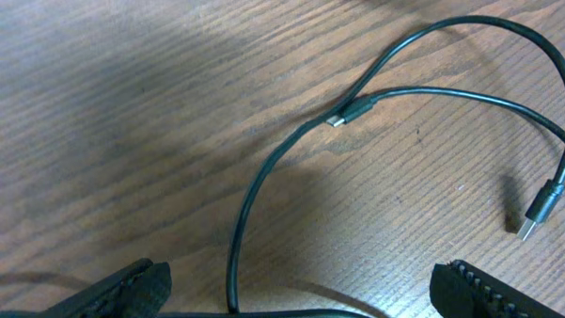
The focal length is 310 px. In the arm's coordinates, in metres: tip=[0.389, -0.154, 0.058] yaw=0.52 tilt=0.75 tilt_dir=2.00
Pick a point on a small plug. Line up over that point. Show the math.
Small plug: at (550, 193)
Spot straight below the gripper: (291, 271)
Error right in the image ≈ 0.138 m
Error up in the image ≈ 0.040 m
Image right, in the arm's axes = (cos(yaw), sin(yaw)) = (cos(0.52), sin(0.52)) = (0.868, 0.497)
Image up, in the arm's axes = (-sin(yaw), cos(yaw)) = (-0.497, 0.868)
Move = error right × image right + error up × image up = 0.138 × (0.868, 0.497) + 0.040 × (-0.497, 0.868) = (0.100, 0.103) m
Goal = tip + move = (0.389, -0.154) + (0.100, 0.103) = (0.489, -0.051) m
Distance to move = √(0.100² + 0.103²) = 0.144 m
Lined up before the move (within 0.02 m)? 0.144 ≥ 0.02, so no
